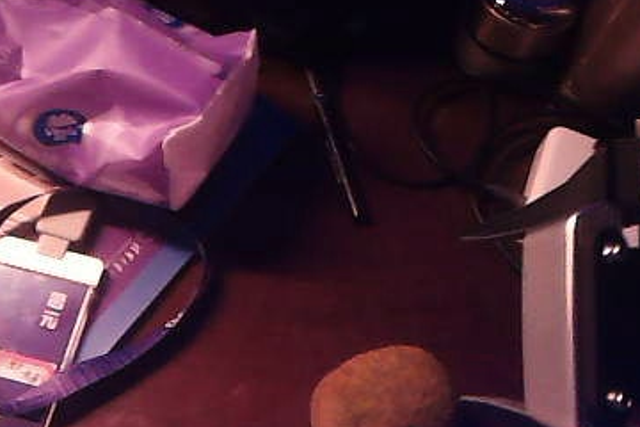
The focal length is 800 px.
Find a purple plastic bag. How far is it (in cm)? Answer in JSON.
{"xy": [105, 82], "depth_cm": 40.3}
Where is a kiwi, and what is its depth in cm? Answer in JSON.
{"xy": [381, 413], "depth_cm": 36.4}
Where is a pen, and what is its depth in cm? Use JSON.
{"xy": [335, 143], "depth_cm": 49.7}
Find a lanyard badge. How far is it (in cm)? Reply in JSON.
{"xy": [34, 322], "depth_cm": 41.5}
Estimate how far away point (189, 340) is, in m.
0.43
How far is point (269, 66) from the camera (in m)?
0.54
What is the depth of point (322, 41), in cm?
54.3
